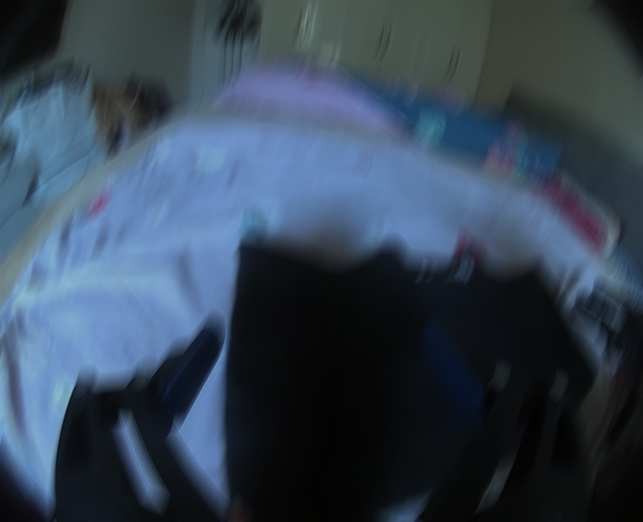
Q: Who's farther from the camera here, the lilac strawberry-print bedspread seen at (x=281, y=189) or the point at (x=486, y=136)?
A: I'd go with the point at (x=486, y=136).
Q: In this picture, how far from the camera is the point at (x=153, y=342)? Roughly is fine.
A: 16 centimeters, roughly.
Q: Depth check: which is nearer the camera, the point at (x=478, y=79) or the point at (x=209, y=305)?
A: The point at (x=209, y=305) sits closer.
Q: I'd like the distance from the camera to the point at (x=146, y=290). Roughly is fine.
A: That's 19 centimeters.
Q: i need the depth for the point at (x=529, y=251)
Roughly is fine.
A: Maybe 37 centimeters.
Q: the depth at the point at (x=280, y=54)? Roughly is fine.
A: Looks like 180 centimeters.
